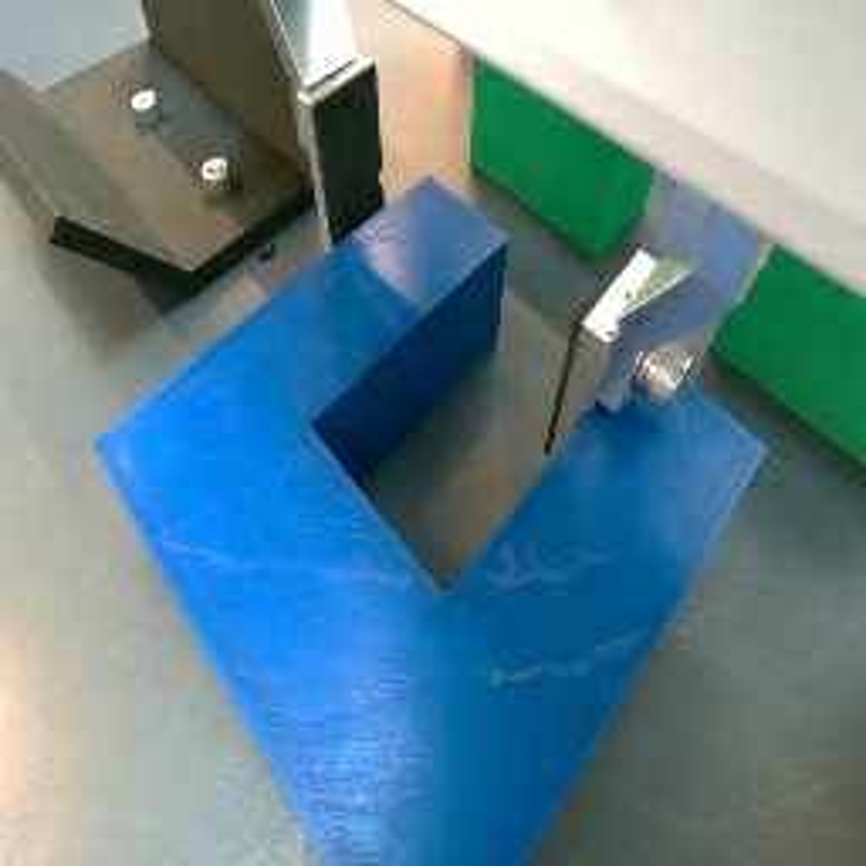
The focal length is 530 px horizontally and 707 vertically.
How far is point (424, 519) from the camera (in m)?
0.135
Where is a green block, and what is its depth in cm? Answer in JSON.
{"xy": [573, 177], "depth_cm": 17.0}
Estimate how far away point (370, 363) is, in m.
0.119
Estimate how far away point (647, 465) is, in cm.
11.9
